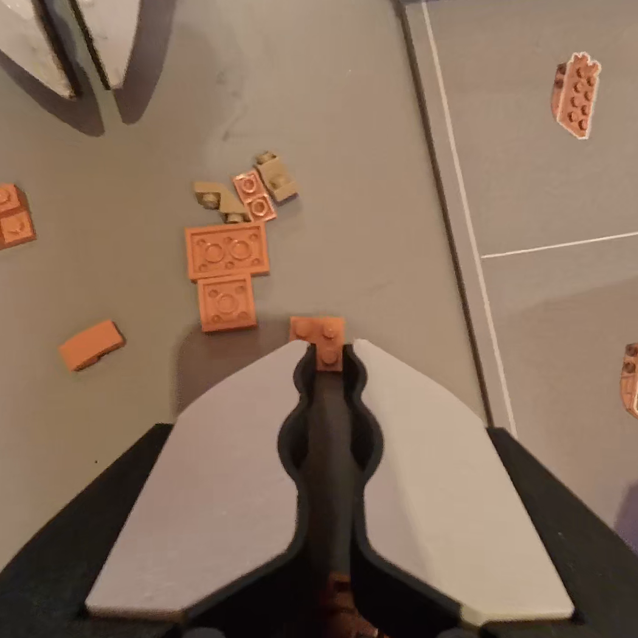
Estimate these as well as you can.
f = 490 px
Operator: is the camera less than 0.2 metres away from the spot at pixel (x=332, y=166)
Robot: yes
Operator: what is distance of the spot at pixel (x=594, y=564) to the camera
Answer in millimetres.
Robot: 65 millimetres
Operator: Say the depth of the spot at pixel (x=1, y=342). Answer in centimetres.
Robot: 15.0 centimetres
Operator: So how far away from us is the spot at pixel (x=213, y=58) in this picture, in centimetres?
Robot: 17.5 centimetres
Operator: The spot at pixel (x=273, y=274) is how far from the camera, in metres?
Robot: 0.154 metres
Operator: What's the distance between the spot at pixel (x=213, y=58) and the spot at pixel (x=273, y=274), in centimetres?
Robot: 7.7 centimetres
